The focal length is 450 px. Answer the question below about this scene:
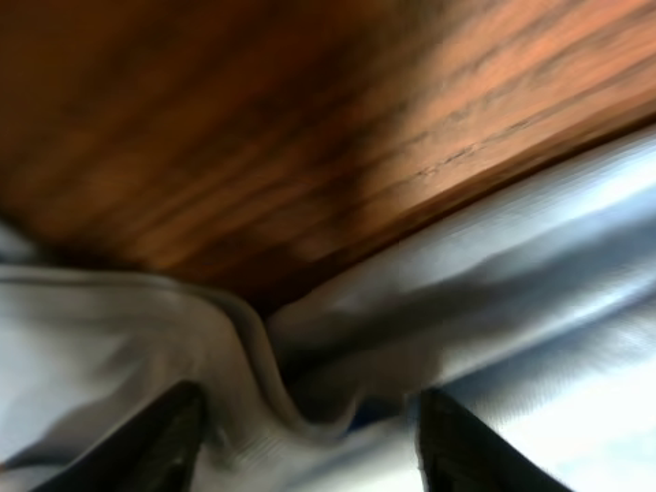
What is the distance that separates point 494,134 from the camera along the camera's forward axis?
78mm

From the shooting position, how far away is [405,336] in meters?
0.091

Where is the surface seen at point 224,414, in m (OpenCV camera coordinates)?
(-0.021, 0.034, 0.089)

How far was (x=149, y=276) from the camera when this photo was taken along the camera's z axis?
0.093 metres

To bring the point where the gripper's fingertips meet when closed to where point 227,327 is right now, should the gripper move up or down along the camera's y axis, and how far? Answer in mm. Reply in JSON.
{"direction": "up", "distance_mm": 17}

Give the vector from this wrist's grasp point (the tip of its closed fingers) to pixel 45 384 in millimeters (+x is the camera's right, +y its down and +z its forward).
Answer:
(-64, 0, 9)

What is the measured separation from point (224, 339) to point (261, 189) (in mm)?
32

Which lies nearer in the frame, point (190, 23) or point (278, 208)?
point (190, 23)

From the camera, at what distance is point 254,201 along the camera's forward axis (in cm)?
8.6

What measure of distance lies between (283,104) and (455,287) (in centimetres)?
4.7

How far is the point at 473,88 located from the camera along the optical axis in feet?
0.238

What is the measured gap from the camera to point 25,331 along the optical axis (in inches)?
3.66

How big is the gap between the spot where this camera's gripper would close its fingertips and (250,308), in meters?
0.024

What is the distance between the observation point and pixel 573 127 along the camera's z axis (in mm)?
78

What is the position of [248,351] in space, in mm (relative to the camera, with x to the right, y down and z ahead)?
(-17, 22, 91)

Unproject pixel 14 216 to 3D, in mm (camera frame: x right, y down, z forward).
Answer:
(-61, -6, 84)

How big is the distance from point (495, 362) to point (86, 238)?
0.086 meters

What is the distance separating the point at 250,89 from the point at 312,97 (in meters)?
0.010

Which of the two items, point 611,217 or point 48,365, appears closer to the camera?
point 611,217

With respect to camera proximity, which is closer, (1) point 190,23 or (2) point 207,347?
(1) point 190,23

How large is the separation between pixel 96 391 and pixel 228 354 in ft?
0.134

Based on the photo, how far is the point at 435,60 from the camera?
0.070 meters

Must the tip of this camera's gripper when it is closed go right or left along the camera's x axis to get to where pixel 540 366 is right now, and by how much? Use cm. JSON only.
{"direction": "right", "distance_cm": 4.4}

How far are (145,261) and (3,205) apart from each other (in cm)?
2.8

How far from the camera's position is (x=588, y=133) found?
7.8cm
